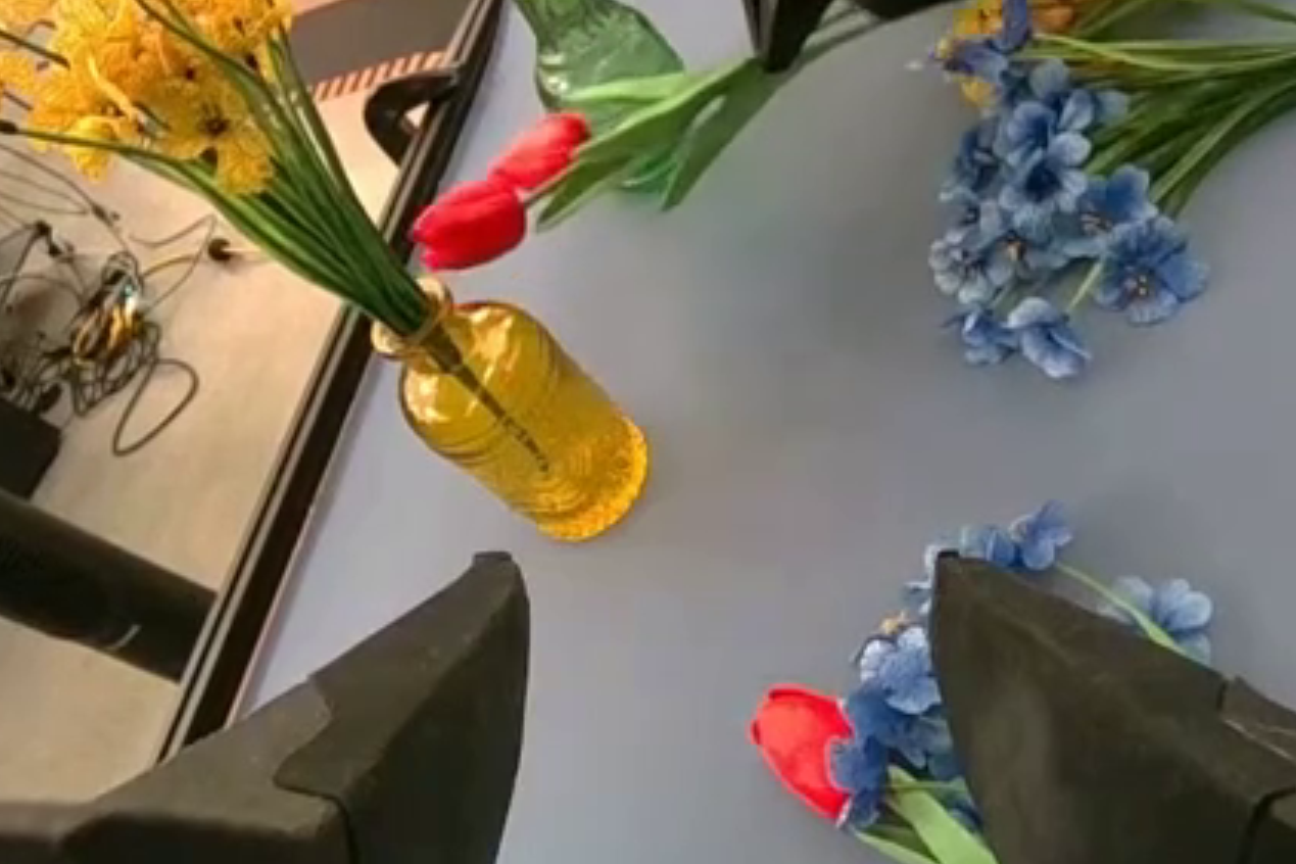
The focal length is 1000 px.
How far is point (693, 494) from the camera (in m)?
0.408
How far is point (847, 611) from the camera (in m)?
0.349
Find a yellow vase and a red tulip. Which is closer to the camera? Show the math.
Yellow vase: pixel (507, 412), depth: about 36.7 cm
Red tulip: pixel (801, 721), depth: about 30.8 cm
Compare the depths: 30.8 < 36.7
Closer to the camera: red tulip
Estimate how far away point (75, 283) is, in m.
2.944
